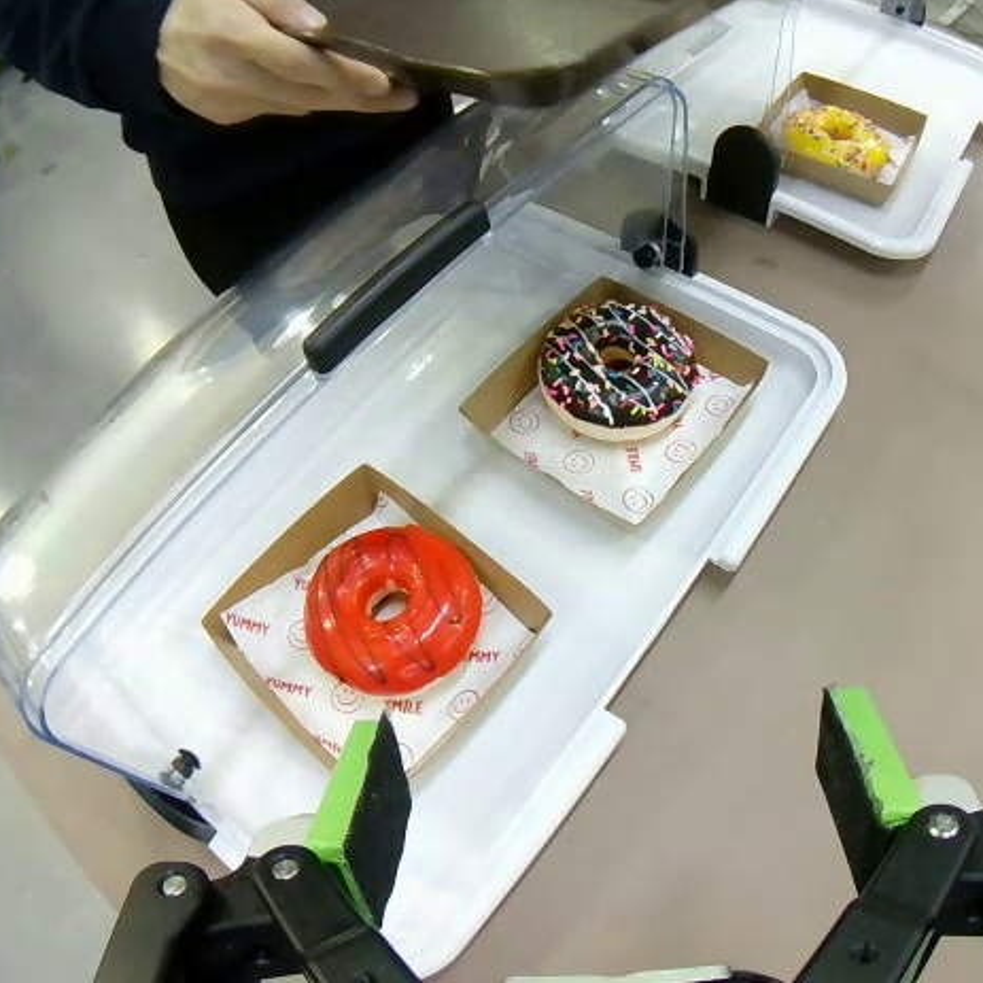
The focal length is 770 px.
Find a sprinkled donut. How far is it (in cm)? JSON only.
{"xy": [618, 372], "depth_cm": 44.6}
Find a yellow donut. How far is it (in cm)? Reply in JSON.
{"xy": [831, 134], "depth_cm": 59.5}
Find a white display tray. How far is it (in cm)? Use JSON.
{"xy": [510, 775], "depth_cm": 36.0}
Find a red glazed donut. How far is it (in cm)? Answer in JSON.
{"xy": [406, 652], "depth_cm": 35.9}
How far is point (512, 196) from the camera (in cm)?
30.8
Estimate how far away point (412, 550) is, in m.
0.39
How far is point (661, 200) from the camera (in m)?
0.46
